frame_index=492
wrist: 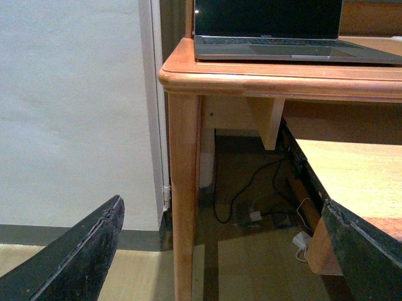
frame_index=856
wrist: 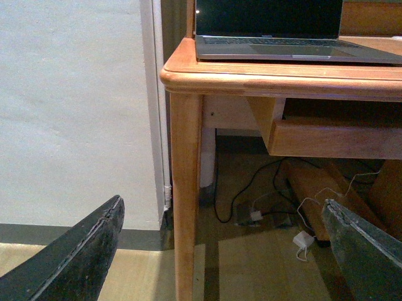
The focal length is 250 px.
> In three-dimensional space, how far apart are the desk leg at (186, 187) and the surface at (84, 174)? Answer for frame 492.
~0.48 m
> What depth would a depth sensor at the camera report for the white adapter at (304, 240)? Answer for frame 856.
Its depth is about 1.00 m.
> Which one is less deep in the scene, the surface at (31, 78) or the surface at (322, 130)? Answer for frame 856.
The surface at (322, 130) sits closer.
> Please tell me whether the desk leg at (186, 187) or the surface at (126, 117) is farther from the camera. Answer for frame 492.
The surface at (126, 117) is farther.
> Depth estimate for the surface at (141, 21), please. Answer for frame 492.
Roughly 0.54 m from the viewpoint.
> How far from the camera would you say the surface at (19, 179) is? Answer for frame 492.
Maybe 0.75 m.
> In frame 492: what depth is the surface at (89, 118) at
Roughly 0.65 m.
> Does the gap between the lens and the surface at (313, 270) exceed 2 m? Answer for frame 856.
Nope
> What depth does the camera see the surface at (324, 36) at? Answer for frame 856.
I'd estimate 0.52 m.
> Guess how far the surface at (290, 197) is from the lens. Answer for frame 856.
1.23 m from the camera.
